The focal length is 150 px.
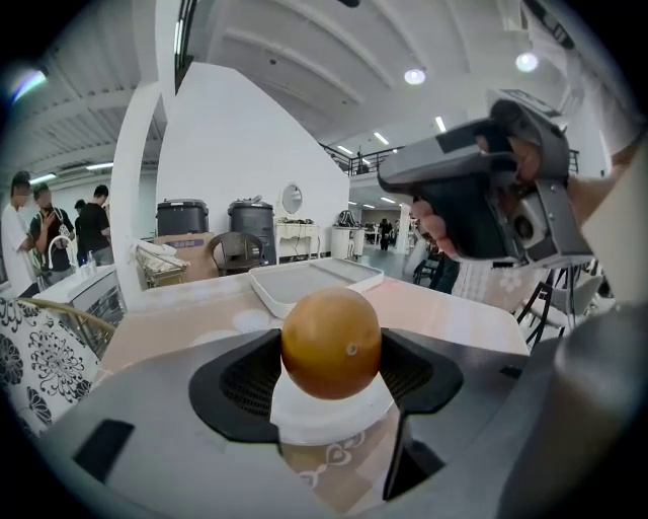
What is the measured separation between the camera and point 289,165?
2455 millimetres

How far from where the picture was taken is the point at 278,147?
2.242 m

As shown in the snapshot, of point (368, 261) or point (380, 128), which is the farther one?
point (380, 128)

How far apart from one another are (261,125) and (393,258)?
4.102 m

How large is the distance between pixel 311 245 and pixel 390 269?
163.5 centimetres

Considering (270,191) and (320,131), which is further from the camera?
(320,131)

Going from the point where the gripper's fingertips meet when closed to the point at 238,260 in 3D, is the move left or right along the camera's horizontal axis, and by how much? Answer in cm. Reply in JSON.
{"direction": "left", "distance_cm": 93.2}

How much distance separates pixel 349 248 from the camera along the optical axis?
140.66 inches

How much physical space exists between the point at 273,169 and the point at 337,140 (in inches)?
218.39

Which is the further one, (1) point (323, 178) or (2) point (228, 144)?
(1) point (323, 178)

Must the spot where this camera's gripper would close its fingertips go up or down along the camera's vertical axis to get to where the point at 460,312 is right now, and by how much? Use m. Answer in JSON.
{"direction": "down", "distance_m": 0.053}

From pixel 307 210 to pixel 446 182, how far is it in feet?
9.881

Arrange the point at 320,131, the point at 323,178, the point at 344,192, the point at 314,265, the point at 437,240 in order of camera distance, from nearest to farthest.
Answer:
1. the point at 437,240
2. the point at 314,265
3. the point at 323,178
4. the point at 344,192
5. the point at 320,131

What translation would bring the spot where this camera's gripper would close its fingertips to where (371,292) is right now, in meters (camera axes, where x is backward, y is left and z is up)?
(-0.218, -0.090, -0.023)

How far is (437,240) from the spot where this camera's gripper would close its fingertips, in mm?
107

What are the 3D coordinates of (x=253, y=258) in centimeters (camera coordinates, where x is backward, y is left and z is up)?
(-162.1, 82.0, -1.1)

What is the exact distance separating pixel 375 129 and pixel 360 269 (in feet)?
22.765

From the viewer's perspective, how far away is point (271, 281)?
33.0cm

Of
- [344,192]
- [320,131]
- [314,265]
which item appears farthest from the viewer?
[320,131]

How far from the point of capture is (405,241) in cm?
448.7

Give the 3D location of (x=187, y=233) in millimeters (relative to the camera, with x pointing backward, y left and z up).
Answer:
(-1097, 1257, 221)

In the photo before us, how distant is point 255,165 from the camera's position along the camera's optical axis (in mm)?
2074

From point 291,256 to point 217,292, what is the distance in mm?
2643

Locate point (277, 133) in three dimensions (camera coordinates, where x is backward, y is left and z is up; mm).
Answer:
(-2154, 845, 2163)

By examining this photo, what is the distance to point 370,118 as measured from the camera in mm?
4629

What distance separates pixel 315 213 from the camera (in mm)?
3077

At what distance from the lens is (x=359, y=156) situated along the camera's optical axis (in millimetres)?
5598
